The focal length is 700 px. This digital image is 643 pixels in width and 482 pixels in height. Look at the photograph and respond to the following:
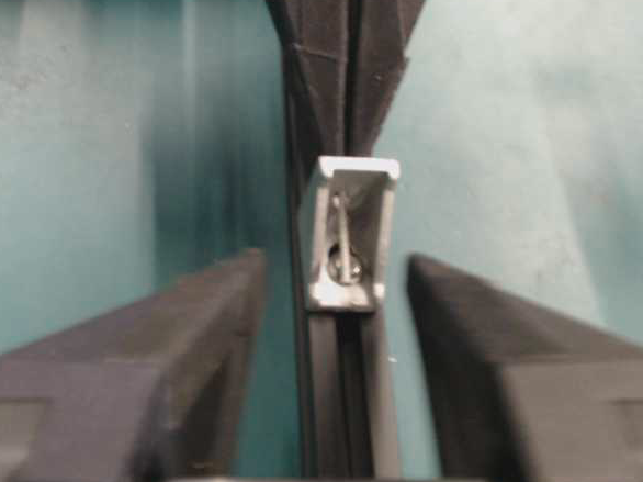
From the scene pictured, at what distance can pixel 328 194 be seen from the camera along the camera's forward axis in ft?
0.547

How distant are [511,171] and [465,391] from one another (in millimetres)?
176

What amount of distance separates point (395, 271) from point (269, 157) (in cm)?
5.6

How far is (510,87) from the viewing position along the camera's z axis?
0.273 m

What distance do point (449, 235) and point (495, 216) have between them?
0.066ft

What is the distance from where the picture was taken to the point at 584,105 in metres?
0.277

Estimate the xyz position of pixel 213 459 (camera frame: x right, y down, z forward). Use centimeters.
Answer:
(-1.4, 2.7, 8.8)

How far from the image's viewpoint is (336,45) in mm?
155

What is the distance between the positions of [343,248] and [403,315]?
4.8 cm

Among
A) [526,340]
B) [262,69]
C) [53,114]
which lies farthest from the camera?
[262,69]

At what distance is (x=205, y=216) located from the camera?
21.7cm

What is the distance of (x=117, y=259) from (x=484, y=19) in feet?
0.589

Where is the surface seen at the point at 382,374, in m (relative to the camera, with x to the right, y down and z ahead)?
(0.015, 0.032, 0.167)

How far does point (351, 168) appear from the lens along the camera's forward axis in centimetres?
15.9

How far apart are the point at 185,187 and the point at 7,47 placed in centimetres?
7.7

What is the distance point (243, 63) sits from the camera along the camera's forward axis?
0.248 meters

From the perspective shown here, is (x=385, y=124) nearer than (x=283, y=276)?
No

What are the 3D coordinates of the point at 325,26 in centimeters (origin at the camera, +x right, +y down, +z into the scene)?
(0.1, -4.7, 15.5)

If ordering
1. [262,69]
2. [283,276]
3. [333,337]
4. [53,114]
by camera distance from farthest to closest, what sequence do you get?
[262,69]
[53,114]
[333,337]
[283,276]

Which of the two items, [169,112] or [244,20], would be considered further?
[244,20]

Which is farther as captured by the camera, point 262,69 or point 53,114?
point 262,69

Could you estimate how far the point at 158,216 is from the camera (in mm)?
213

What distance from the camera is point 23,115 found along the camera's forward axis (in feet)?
0.717
